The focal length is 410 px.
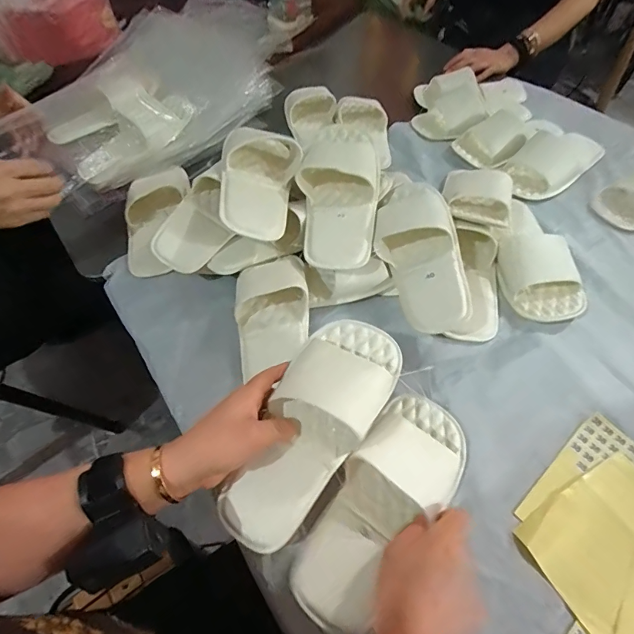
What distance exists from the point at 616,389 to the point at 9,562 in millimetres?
611

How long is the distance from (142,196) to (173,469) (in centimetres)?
48.6

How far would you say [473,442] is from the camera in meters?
0.450

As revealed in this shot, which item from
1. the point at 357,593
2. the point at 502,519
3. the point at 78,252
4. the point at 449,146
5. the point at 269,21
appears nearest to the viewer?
the point at 357,593

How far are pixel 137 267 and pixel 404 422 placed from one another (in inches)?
17.84

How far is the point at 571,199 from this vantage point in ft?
2.223

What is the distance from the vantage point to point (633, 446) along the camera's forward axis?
0.447m

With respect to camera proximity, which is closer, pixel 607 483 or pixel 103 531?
pixel 103 531

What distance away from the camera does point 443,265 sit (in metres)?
0.516

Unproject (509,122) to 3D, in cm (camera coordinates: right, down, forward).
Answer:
(34.1, -34.4, 73.3)

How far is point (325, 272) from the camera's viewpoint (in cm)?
58.1

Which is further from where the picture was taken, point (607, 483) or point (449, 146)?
point (449, 146)

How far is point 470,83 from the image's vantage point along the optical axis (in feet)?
2.610

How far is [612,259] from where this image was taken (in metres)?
0.606

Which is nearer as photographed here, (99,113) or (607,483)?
(607,483)

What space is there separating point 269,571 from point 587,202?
70.7 cm

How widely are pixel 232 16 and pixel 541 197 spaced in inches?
36.70

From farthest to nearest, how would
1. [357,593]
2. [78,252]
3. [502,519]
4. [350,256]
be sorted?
[78,252] > [350,256] > [502,519] > [357,593]

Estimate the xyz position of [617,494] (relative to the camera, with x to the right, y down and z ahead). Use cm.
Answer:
(30.3, 18.0, 41.8)

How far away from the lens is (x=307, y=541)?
0.392 meters

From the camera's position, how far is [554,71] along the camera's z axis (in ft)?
3.842

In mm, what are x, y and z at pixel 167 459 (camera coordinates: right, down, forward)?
(-125, 119, 345)
